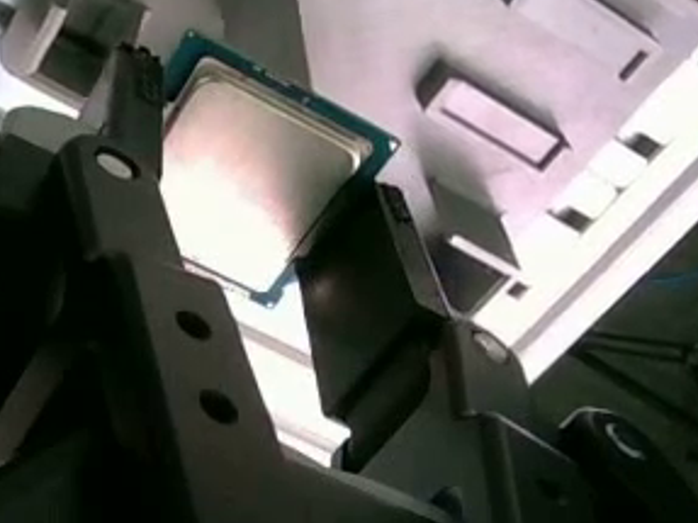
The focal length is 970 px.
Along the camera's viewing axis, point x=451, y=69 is 36.4 centimetres out.
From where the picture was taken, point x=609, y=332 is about 155.7 centimetres away.
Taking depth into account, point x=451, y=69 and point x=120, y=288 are 29.2 centimetres apart.
